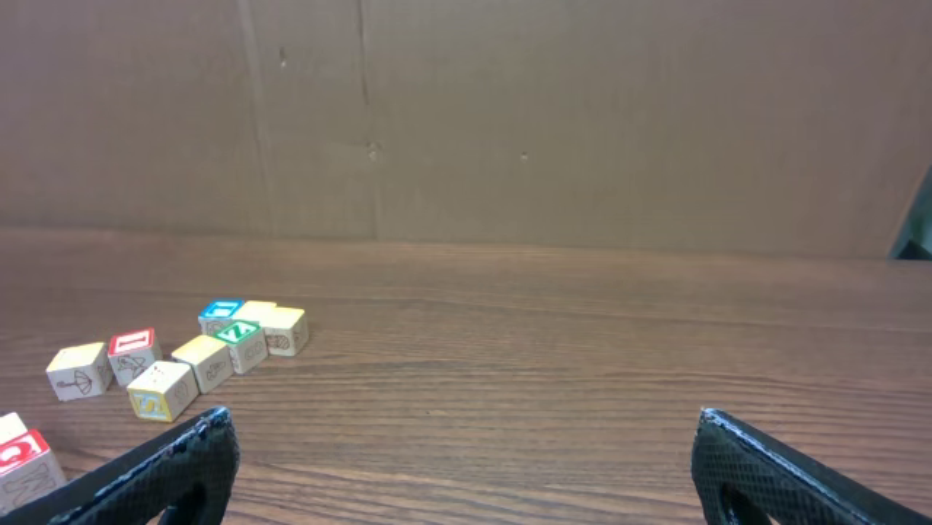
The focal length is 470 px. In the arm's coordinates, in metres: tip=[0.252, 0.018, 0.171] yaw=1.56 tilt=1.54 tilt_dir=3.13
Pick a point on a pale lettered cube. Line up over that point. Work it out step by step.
Pale lettered cube: at (163, 388)
Spot straight below the gripper: below the picture
Offset right in the picture ≈ -0.213 m
Offset up in the picture ≈ 0.186 m
Picture right, in the arm's axes = (cos(yaw), sin(yaw)) = (cos(1.56), sin(1.56)) = (0.011, 1.000)
Picture up, in the arm's axes = (-sin(yaw), cos(yaw)) = (-1.000, 0.011)
Move = offset right × picture right + offset up × picture up = -0.213 × (0.011, 1.000) + 0.186 × (-1.000, 0.011) = (-0.188, -0.211) m
Target = tip + move = (0.252, 0.018) + (-0.188, -0.211) = (0.064, -0.193) m
Length of the move = √((-0.188)² + (-0.211)²) = 0.283 m
Lined up already (within 0.02 m)? 0.283 ≥ 0.02, so no
